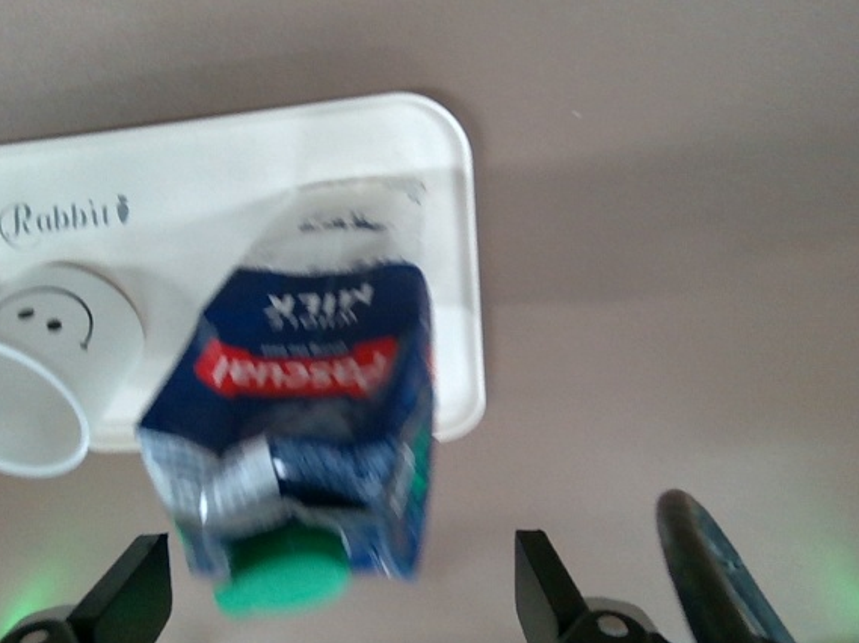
Query: Still short of the cup after the jaws advance 300 millimetres straight ahead? True or false?
Result: False.
Query: the move, not forward, that aims the claw at the cup in millimeters? Roughly is fine. Say it as you would aloud.
Result: Left: one hundred ninety-seven millimetres and up: eight millimetres.
